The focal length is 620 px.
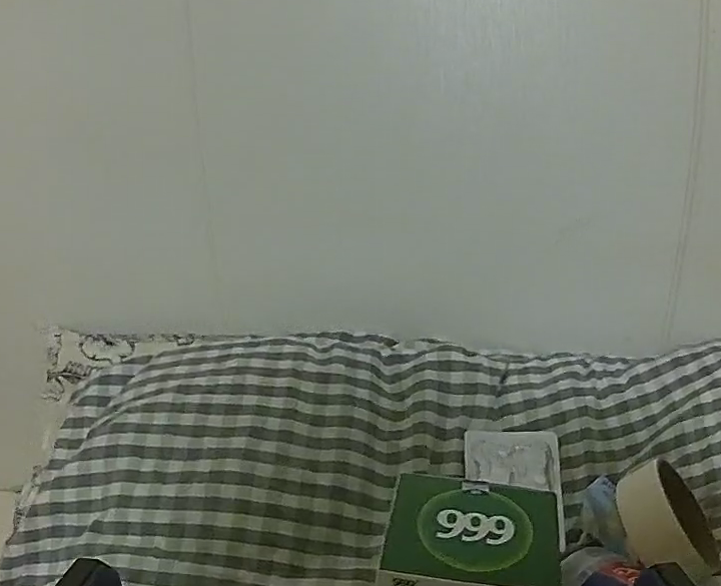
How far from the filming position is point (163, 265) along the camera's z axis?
1.647 ft

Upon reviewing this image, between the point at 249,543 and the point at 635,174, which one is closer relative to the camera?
the point at 249,543

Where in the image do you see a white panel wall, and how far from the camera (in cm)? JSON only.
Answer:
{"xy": [401, 126], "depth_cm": 44.4}

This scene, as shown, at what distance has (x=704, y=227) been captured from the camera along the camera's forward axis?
0.450 m

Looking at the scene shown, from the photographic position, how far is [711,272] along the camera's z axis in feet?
1.523

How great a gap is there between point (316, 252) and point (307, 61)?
0.494 feet

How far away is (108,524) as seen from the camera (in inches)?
13.80

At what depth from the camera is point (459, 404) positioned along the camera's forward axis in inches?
16.94

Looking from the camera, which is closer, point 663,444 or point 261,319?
point 663,444

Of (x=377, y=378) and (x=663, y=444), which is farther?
(x=377, y=378)

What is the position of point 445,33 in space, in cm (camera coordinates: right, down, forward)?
(5.8, -18.8, 41.3)

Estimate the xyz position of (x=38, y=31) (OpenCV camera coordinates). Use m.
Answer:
(-0.259, -0.221, 0.421)

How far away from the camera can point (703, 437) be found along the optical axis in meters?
0.380

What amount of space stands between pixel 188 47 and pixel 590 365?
1.289 ft

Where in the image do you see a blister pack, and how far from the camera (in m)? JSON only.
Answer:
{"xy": [513, 459], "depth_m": 0.395}

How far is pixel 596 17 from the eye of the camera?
1.298 ft

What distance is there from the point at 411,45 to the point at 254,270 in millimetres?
216

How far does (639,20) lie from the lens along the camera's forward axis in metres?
0.392

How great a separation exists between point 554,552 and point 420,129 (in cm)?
30.6
